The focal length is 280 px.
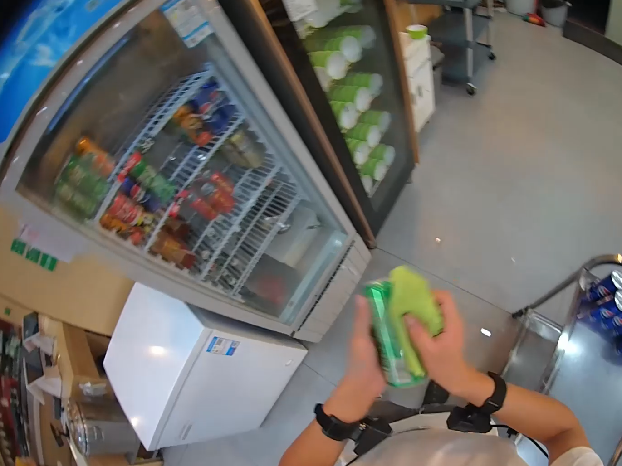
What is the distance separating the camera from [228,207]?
92.2 cm

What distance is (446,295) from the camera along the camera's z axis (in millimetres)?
296

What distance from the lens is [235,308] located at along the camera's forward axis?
0.982 metres

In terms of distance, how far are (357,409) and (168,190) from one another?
703mm

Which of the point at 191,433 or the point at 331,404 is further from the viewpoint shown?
the point at 191,433

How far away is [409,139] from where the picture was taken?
4.533 ft

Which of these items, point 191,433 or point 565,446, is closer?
point 565,446

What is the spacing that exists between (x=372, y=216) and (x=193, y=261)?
864mm

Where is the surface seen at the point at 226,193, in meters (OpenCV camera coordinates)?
(-0.287, -0.136, 0.912)

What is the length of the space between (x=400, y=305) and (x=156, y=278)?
74.5 centimetres

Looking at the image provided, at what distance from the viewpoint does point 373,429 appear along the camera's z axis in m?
0.300

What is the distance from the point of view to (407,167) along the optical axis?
146.4 cm

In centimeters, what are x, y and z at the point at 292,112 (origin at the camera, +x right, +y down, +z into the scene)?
(-6.4, -34.0, 74.1)

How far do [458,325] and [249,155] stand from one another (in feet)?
2.657

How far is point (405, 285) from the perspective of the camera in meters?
0.306

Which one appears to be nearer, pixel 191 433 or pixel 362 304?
pixel 362 304

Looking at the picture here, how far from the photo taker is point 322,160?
0.911m

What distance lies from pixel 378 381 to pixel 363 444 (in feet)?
0.362

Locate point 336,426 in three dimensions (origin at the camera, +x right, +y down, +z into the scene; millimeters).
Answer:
(22, 251, 301)

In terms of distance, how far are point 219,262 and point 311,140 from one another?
0.574 meters

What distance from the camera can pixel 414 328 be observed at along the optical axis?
0.952 feet
